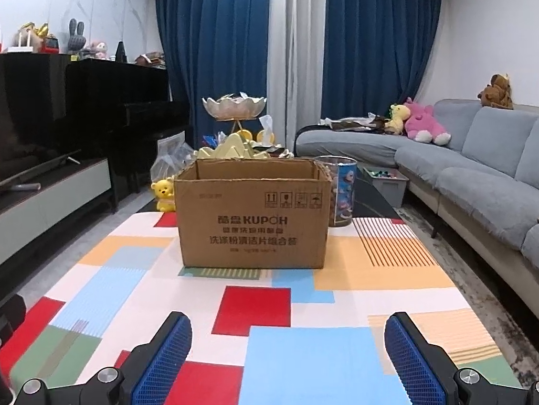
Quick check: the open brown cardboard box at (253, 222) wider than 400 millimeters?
No
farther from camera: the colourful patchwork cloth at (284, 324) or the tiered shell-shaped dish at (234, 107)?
The tiered shell-shaped dish is further away.
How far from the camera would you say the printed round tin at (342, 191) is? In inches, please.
24.1 inches.
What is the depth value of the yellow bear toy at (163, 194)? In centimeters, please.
Its depth is about 68.5 centimeters.
